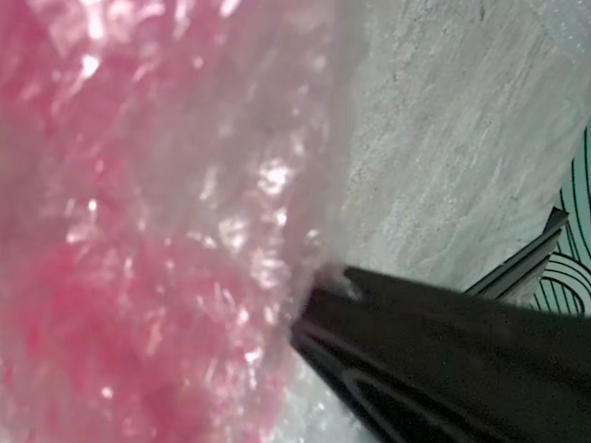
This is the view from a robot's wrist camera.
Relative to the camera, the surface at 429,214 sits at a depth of 391 mm.
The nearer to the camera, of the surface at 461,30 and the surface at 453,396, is the surface at 453,396.
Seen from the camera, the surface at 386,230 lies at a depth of 349 mm.
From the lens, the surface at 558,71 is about 471 mm away.
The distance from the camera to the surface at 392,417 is 136 mm.
